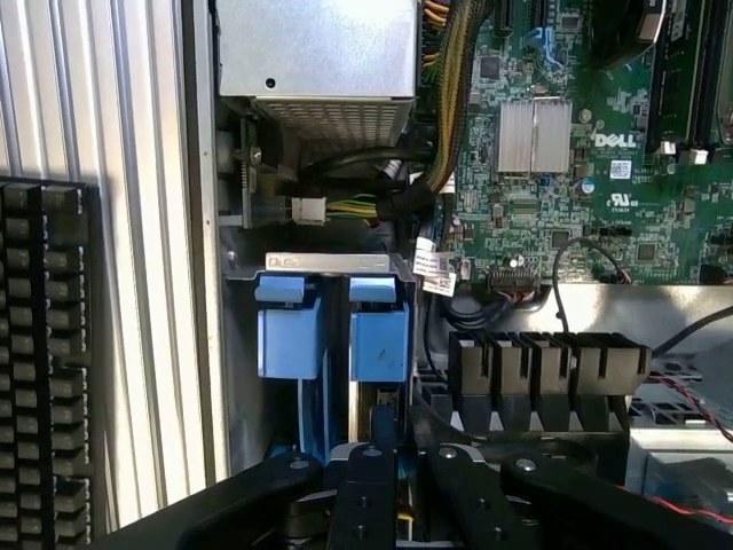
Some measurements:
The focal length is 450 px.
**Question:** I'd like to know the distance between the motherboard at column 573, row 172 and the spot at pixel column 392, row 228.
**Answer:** 12.6 centimeters

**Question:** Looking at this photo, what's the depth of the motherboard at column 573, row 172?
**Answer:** 28.9 centimeters

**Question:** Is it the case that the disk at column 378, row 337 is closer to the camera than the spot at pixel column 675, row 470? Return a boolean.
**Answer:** true

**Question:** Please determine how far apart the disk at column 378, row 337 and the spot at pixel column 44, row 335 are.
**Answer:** 26.0 centimeters

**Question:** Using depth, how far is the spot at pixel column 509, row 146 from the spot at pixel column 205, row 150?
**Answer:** 20.0 centimeters

